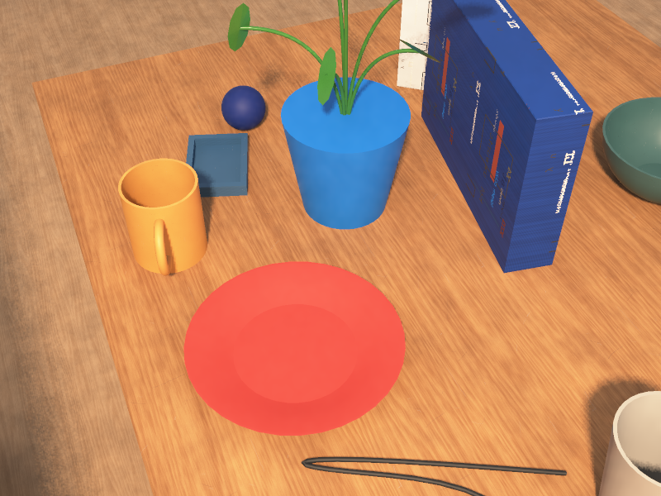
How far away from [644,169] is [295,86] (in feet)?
1.55

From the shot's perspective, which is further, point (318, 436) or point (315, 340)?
point (315, 340)

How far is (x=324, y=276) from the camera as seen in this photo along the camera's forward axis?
2.806 ft

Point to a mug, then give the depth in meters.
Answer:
[165, 221], 0.830 meters

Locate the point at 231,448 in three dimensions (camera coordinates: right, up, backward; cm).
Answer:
(-8.8, -17.8, -72.8)

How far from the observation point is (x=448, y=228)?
931 millimetres

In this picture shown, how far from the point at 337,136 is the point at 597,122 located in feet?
1.36

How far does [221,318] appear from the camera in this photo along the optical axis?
820 mm

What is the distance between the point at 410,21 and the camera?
1062 millimetres

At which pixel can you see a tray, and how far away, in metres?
[220,163], 1.011 metres

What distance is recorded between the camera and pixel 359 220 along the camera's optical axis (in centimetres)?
92.1

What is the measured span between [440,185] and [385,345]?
26.8 cm

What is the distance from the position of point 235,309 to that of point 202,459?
0.545 ft

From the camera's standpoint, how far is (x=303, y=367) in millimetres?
787

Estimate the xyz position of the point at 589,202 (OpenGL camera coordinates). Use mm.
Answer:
(304, 53, -962)

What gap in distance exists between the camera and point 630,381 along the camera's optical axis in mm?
779

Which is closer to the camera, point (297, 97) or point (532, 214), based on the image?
point (532, 214)

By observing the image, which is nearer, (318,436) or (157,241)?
(318,436)

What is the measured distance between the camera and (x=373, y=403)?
0.74 metres
